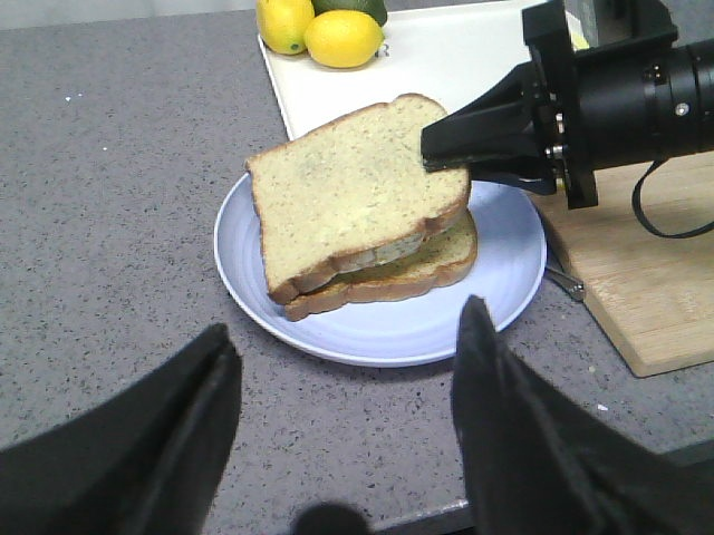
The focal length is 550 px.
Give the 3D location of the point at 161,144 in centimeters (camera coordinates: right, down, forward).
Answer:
(-17.7, -8.8, 49.4)

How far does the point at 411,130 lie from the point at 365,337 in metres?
0.135

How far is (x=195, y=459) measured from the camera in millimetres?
89

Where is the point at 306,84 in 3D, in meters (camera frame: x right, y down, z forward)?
(-0.053, -0.164, 0.566)

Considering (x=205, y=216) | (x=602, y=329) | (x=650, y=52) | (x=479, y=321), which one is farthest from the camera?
(x=205, y=216)

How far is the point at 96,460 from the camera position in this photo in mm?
67

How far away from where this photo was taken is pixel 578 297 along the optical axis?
0.362m

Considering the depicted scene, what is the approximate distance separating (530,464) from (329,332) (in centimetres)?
26.6

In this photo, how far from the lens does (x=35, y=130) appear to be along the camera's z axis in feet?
1.660

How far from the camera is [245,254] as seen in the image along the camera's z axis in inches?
14.99

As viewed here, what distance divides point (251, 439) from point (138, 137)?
0.319 metres

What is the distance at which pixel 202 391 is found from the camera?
93 mm

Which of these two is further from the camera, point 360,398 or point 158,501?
point 360,398

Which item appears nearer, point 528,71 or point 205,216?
point 528,71

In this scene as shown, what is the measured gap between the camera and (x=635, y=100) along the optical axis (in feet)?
0.876

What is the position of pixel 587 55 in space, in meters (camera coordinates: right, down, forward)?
(0.114, -0.093, 0.275)

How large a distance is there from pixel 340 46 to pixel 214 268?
11.29 inches

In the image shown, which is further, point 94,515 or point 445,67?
point 445,67

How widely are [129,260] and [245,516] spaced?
204mm

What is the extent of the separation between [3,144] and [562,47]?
47.4 centimetres

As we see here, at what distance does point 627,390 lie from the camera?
32.0 cm

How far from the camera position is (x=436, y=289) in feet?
1.226

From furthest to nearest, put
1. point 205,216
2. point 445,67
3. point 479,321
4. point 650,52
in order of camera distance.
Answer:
point 445,67 > point 205,216 > point 650,52 > point 479,321
